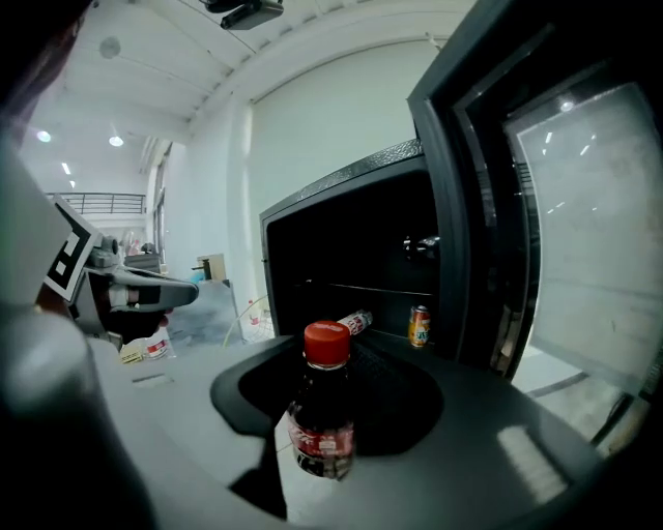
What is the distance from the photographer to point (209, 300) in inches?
36.06

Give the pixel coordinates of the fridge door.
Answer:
(559, 238)

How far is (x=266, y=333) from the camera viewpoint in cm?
105.7

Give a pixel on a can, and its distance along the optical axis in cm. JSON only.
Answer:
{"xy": [419, 325], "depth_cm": 35.4}

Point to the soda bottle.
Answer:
[323, 427]

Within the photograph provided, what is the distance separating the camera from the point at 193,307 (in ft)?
2.645

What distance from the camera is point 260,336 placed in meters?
1.026

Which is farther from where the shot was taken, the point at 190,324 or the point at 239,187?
the point at 239,187

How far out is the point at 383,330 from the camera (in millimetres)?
480

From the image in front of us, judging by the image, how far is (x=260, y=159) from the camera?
1.177 meters

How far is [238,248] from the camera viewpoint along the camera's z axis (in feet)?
3.841

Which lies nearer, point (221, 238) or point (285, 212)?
point (285, 212)

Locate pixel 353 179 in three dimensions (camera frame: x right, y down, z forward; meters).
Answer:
(0.030, -0.085, 0.160)

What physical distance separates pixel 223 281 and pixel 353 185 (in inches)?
47.03

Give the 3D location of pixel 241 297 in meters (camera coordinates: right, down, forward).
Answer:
(-0.672, 0.317, 1.155)

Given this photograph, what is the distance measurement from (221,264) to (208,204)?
1.989ft

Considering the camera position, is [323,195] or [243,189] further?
[243,189]

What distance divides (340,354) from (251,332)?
1.258 metres

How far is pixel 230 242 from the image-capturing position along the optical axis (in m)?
1.108

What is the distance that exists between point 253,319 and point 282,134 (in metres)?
1.497
